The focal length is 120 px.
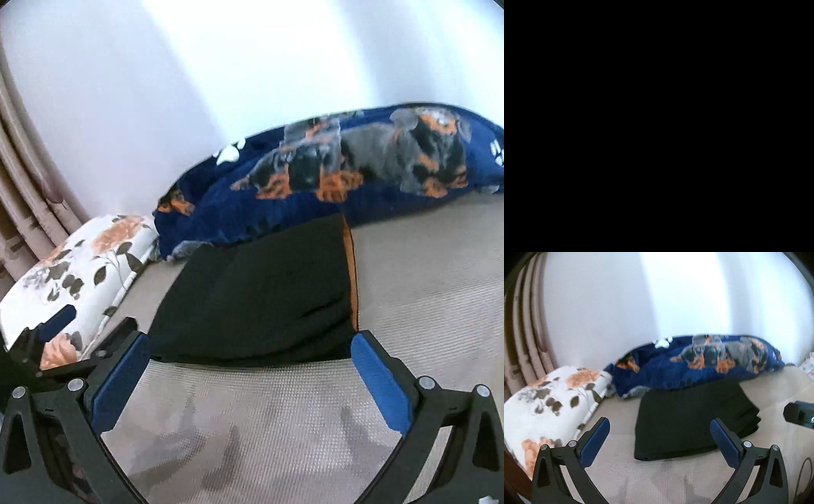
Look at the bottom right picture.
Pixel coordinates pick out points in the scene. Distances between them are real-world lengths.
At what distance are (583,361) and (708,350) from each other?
2.186 ft

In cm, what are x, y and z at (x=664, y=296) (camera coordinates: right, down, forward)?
(2.5, -39.0, 43.8)

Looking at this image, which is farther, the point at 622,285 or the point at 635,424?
the point at 622,285

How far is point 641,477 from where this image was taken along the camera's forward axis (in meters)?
0.18

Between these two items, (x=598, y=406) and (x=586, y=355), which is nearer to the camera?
(x=598, y=406)

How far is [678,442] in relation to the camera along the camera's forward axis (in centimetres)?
23.7

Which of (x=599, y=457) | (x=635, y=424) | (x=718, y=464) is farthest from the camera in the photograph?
(x=635, y=424)

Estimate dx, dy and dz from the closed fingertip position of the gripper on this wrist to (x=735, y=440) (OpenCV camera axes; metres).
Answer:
(0.056, 0.008, -0.063)

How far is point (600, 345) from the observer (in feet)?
1.82

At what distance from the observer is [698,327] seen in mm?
495

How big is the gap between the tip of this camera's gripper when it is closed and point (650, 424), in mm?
190

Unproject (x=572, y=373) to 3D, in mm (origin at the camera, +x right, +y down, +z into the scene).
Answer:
(-453, -49, 499)

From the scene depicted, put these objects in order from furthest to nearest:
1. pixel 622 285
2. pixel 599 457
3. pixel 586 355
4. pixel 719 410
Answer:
pixel 586 355 → pixel 622 285 → pixel 719 410 → pixel 599 457

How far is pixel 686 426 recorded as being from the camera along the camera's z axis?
27.5cm

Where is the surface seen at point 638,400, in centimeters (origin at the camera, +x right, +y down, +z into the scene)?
(-7.9, 6.5, 43.7)

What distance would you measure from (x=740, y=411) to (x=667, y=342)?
402 millimetres

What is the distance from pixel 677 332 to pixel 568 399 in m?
0.54

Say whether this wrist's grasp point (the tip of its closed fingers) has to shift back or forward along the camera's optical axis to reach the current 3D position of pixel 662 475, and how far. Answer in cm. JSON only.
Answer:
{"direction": "forward", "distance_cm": 5.5}

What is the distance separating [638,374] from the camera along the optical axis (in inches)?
18.03

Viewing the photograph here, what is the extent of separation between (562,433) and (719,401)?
1.618 feet

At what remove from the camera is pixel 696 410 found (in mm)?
317

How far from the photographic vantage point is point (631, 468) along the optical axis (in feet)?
0.68

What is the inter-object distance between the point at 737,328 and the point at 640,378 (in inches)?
21.14

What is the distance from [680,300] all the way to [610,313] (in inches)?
13.23

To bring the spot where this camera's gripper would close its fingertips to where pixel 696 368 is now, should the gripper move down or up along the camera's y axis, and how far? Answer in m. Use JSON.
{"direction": "up", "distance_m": 0.087}

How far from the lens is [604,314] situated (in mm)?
480
